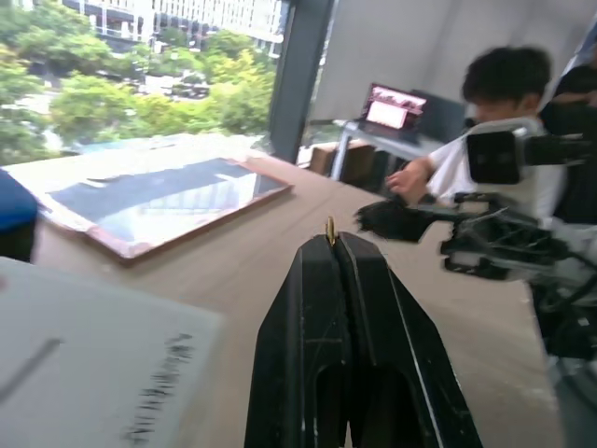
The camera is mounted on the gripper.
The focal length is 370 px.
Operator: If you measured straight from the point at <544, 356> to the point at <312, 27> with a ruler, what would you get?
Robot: around 887 millimetres
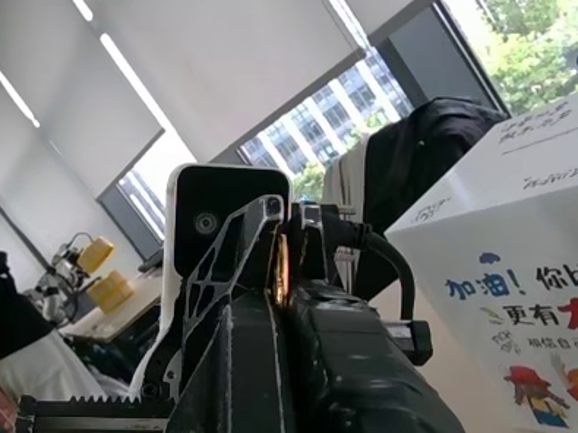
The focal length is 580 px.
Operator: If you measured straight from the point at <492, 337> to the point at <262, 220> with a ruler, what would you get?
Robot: around 240 millimetres
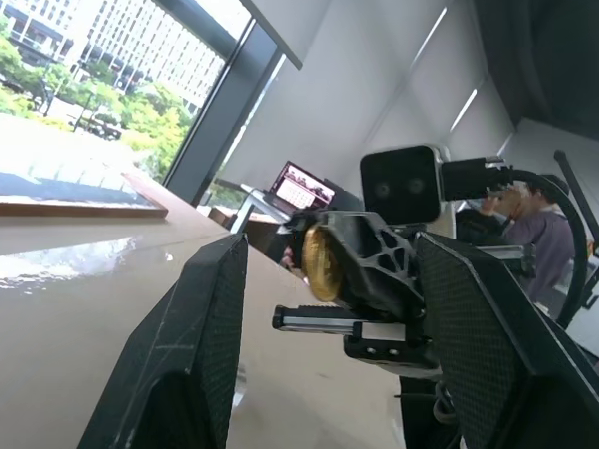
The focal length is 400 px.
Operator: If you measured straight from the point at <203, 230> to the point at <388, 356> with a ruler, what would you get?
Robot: around 593 millimetres
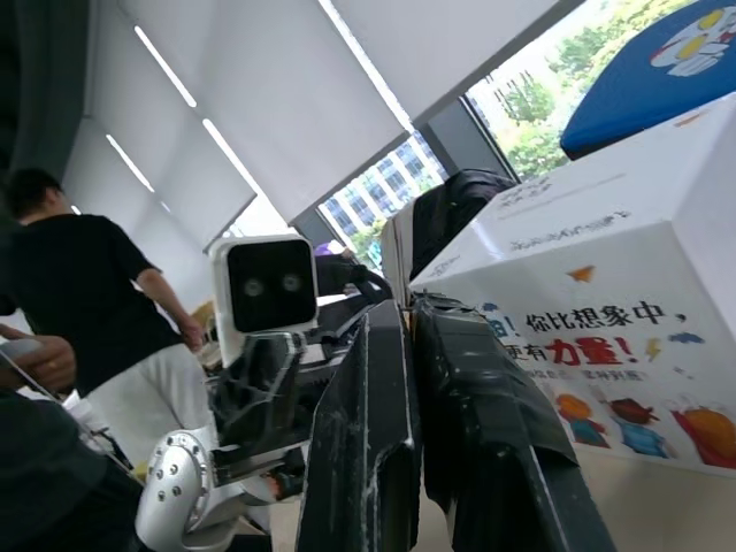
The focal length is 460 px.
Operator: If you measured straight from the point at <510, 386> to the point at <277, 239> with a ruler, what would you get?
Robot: around 159 millimetres
